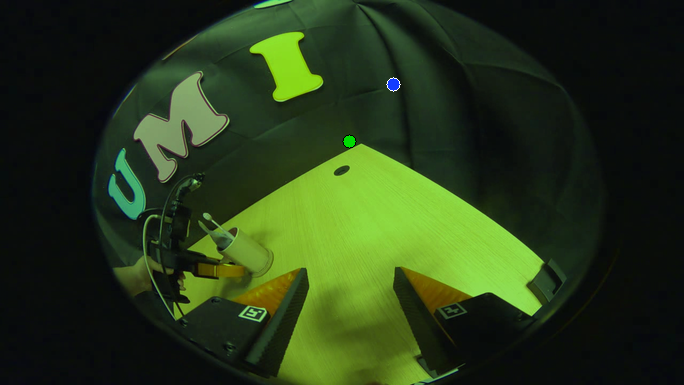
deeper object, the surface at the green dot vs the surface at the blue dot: The surface at the green dot.
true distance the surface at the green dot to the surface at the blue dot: 29.6 cm.
